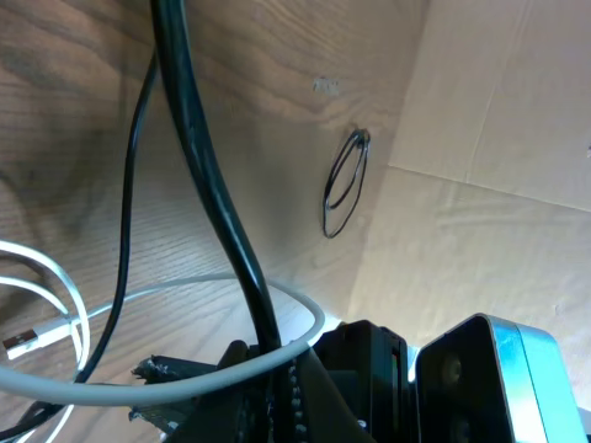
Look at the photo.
The depth of the spot at pixel 394,323 exceeds that of the spot at pixel 557,229 by 150 millimetres.
Relative to the camera, the spot at pixel 483,142 sits at a depth of 844 millimetres.
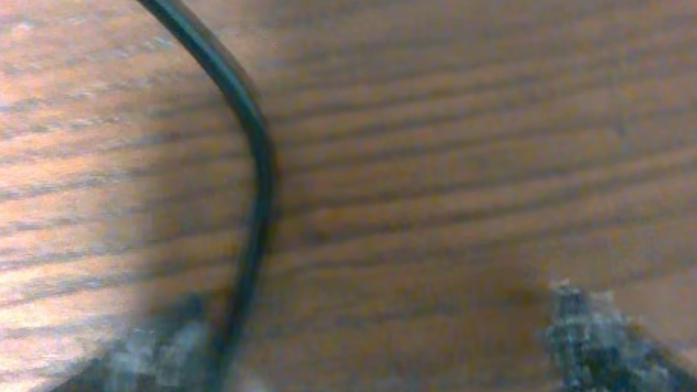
Relative to the camera, the spot at pixel 512,386 sits at a depth of 98 millimetres.
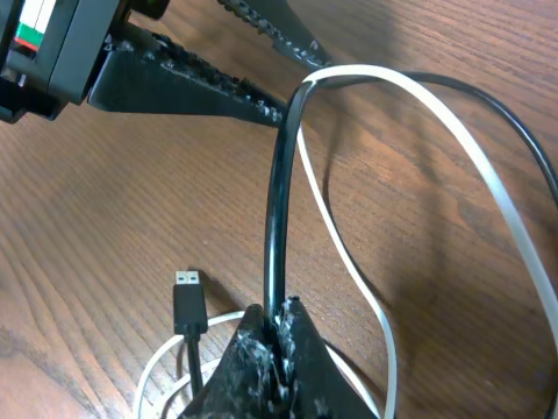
Relative to the camera, the spot at pixel 254,220 sits at a depth of 204 millimetres.
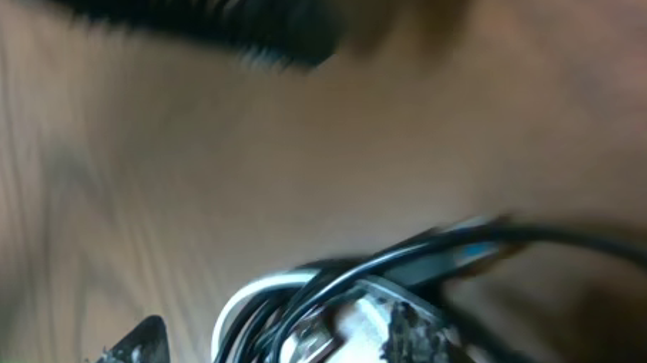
Relative to the camera, the spot at pixel 342,84 sits at a depth of 184 millimetres.
